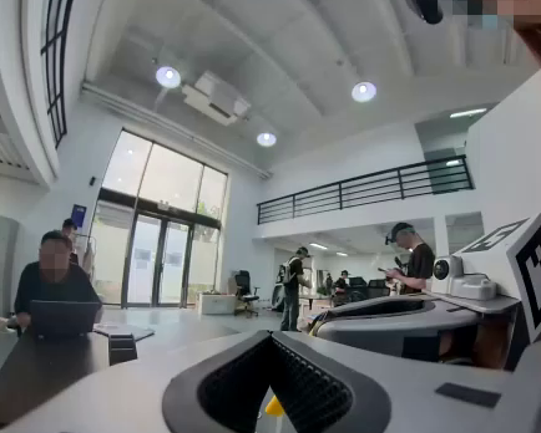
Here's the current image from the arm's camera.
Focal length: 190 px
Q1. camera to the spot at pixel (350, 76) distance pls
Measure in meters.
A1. 3.97 metres

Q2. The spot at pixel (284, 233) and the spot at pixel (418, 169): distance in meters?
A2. 3.77 metres

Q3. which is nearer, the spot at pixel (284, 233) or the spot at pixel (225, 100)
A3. the spot at pixel (225, 100)

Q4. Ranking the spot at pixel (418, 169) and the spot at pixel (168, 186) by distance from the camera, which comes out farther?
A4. the spot at pixel (168, 186)

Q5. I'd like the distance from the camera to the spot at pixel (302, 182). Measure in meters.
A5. 5.57 metres

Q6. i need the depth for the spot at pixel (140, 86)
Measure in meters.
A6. 3.76 metres

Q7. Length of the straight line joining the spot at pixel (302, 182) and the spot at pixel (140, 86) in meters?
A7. 5.12 metres

